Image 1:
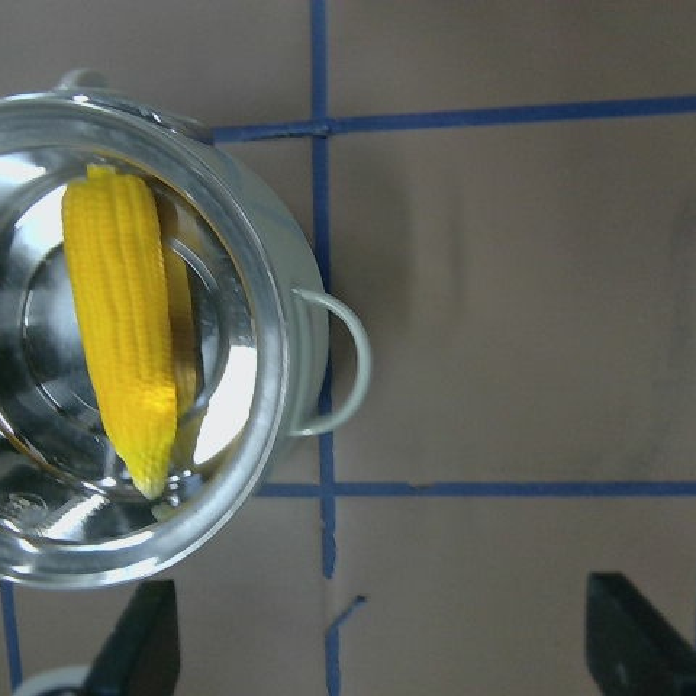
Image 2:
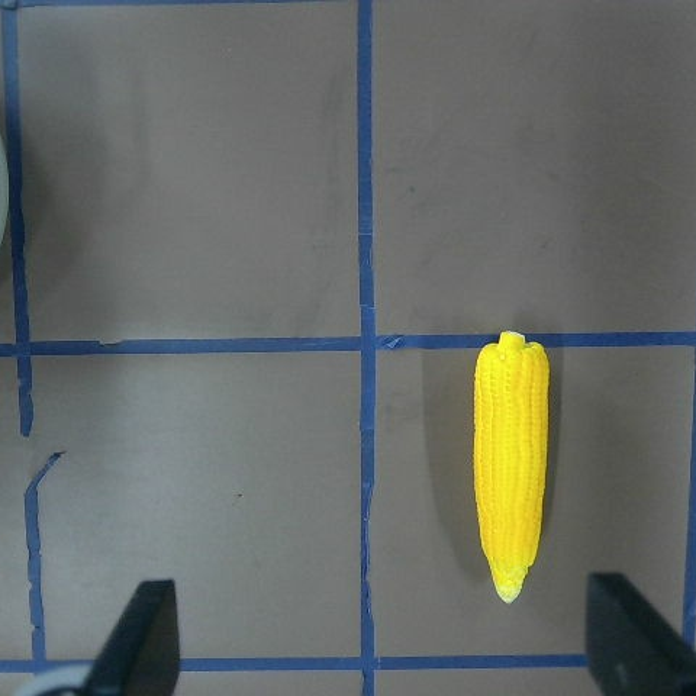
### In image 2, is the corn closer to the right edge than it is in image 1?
Yes.

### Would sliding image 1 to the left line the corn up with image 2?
No.

